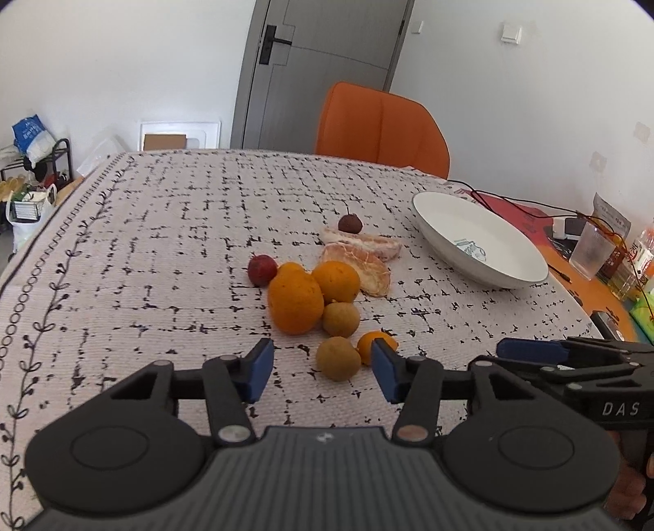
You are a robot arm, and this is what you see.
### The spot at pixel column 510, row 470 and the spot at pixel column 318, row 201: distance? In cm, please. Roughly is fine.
about 36 cm

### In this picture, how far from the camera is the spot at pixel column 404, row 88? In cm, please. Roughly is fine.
about 149 cm

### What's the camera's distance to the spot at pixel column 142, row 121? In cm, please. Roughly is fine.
about 131 cm

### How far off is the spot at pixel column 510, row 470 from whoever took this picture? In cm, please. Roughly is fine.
about 4 cm

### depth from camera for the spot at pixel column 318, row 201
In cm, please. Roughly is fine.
about 38 cm

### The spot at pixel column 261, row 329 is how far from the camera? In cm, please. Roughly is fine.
about 21 cm

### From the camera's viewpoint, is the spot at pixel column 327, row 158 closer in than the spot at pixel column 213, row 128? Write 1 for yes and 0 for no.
1

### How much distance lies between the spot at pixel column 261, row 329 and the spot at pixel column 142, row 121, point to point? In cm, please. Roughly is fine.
about 170 cm

